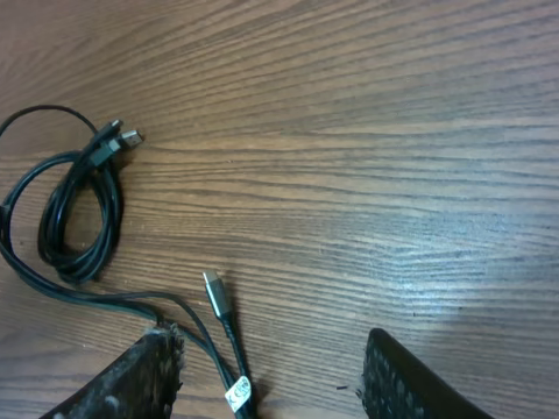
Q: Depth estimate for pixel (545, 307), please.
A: roughly 175 mm
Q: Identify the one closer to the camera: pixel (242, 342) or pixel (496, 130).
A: pixel (496, 130)
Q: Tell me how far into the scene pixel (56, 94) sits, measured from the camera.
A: roughly 375 mm
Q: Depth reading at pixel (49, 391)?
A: roughly 295 mm
